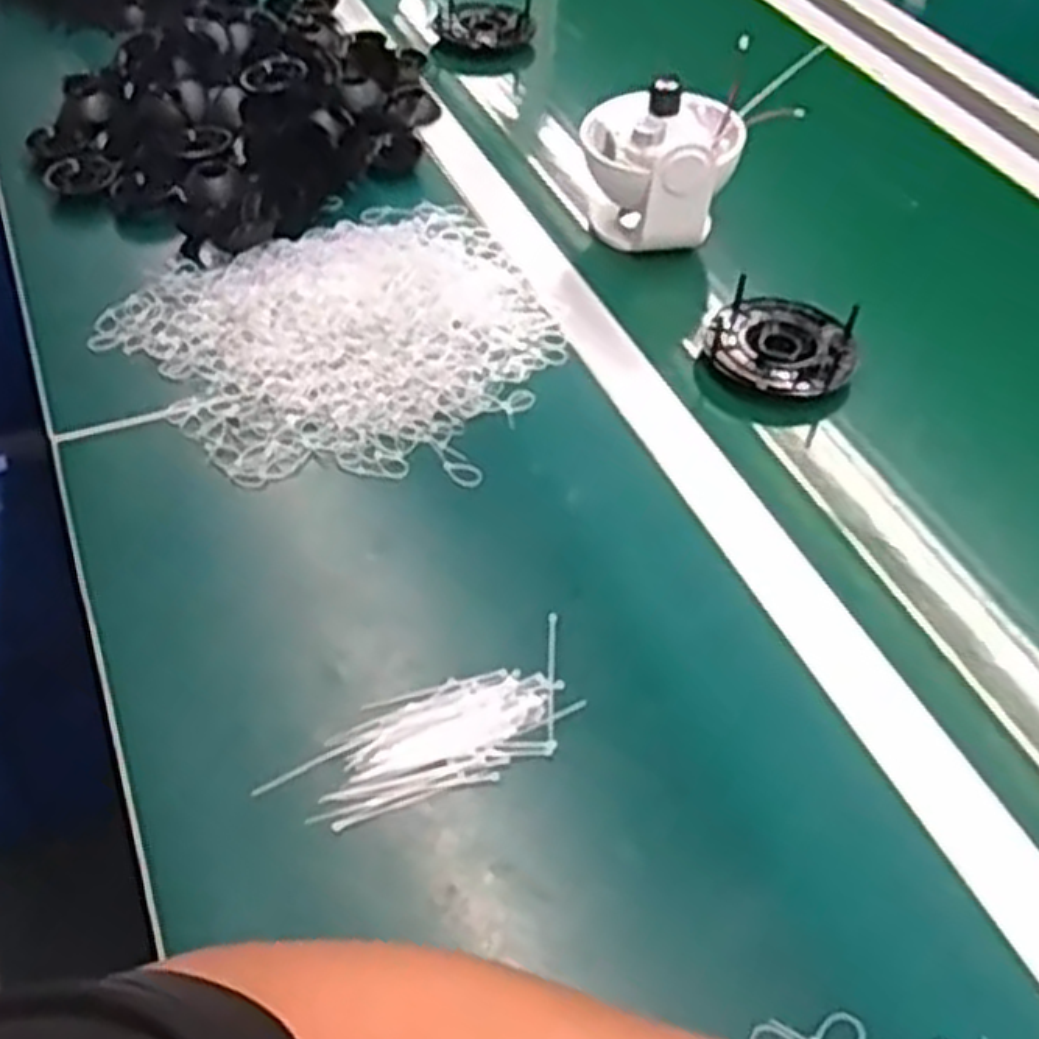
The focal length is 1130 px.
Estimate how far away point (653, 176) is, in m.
0.788
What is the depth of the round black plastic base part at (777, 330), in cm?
75.9
